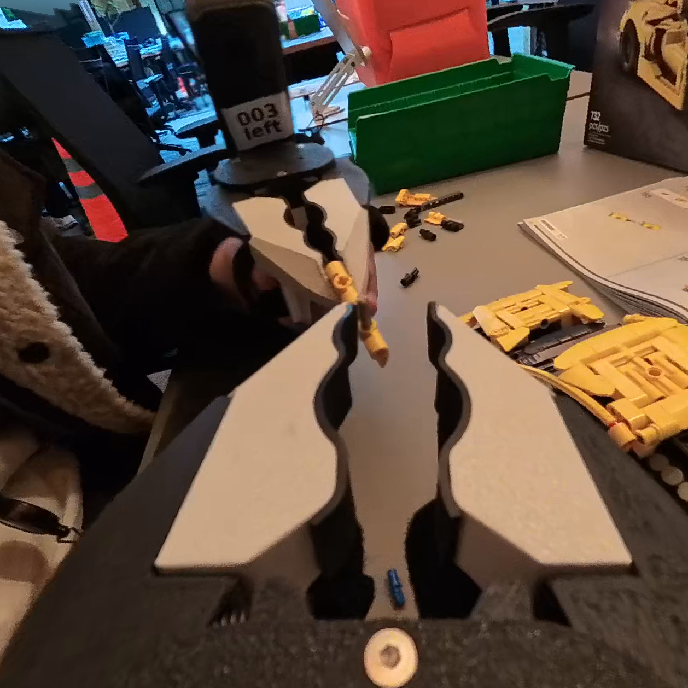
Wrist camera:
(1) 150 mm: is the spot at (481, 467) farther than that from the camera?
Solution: No
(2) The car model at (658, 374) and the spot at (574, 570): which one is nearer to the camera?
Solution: Pretty sure it's the spot at (574, 570).
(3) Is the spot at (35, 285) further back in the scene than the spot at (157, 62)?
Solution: No
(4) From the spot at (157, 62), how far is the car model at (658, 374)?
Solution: The distance is about 6241 mm.
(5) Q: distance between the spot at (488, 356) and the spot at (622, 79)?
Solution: Somewhere around 580 mm.
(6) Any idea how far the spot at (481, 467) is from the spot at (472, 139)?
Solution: It comes to 596 mm.
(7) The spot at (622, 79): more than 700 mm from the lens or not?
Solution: No
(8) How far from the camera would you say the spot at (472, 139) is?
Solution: Estimated at 572 mm.
